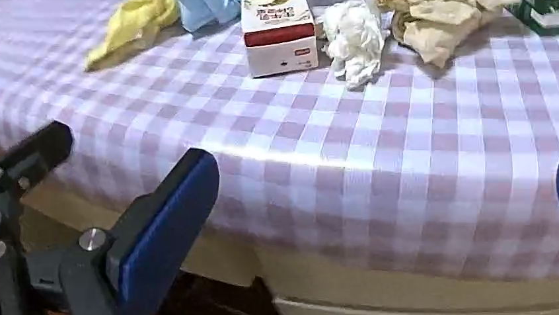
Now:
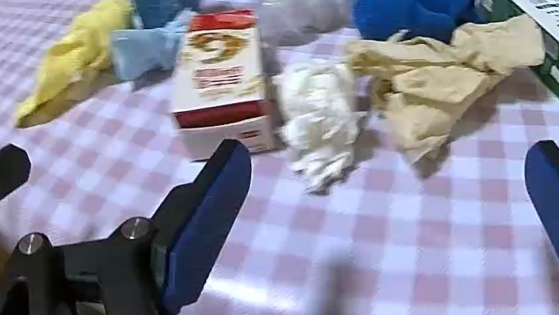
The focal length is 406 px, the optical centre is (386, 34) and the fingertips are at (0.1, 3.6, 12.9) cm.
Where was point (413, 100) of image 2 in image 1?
[424, 24]
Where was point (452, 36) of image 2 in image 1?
out of view
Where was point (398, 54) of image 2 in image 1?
out of view
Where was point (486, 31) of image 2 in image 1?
out of view
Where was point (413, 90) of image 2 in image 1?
[424, 15]
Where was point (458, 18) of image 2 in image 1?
out of view
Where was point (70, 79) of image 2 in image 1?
[136, 33]
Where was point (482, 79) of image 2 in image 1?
[474, 11]
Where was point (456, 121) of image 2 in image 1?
[457, 44]
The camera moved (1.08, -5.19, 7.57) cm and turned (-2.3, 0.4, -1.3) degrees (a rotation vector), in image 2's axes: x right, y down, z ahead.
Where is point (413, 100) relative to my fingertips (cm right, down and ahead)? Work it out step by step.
Same point in image 1: (424, 24)
Lens distortion: small
Without the rotation = (424, 24) rotated by (2.3, -0.4, 1.3) degrees = (422, 9)
Shift in y = 9 - 100 = -91 px
Pixels from centre = 9 - 34 = -25 px
Depth = (focal length · move down - pixels from centre · move ahead) / shift = (406 · (-5.19) - (-25) · 7.57) / (-91) = (-2107.14 - (-189.25)) / (-91) = -1917.89 / (-91) = 21.1 cm
Right of the camera = (x - centre x) · depth / focal length = (413 - 386) · 21.1 / 406 = 1.4 cm
Down from the camera = (y - centre y) · depth / focal length = (100 - 34) · 21.1 / 406 = 3.4 cm
Offset = (right, down, depth) - fingertips = (1.4, 3.4, 21.1) - (0.1, 3.6, 12.9) = (1.3, -0.2, 8.2) cm
Between the fingers? no
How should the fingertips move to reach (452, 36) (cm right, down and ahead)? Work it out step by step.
Same point in image 1: out of view, so can't triangulate
Estimated depth ≈ 27.8 cm
Right of the camera = (x - centre x) · depth / focal length = (452 - 386) · 27.8 / 406 = 4.5 cm
Down from the camera = (y - centre y) · depth / focal length = (36 - 34) · 27.8 / 406 = 0.1 cm
Offset = (right, down, depth) - fingertips = (4.5, 0.1, 27.8) - (0.1, 3.6, 12.9) = (4.4, -3.5, 14.9) cm
Between the fingers? no
